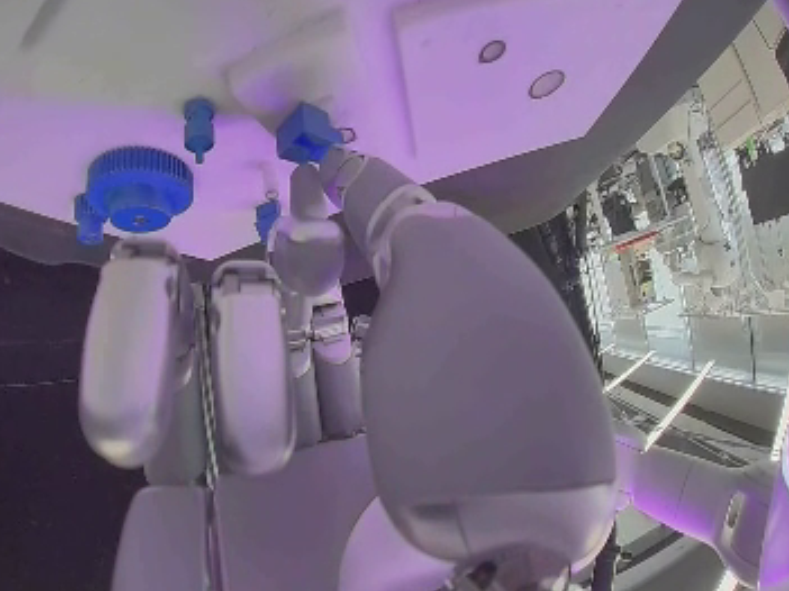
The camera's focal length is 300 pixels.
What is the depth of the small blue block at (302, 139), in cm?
12.4
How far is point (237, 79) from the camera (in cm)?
10.2
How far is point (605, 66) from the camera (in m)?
0.129
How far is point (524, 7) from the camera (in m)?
0.092
